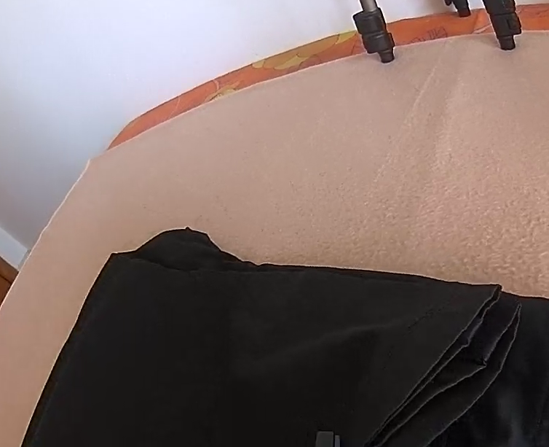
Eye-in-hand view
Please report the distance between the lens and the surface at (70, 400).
about 26.4 centimeters
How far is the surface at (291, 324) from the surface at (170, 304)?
about 9.6 centimeters
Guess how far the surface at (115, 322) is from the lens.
about 28.7 centimeters
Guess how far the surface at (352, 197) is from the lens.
about 26.7 centimeters
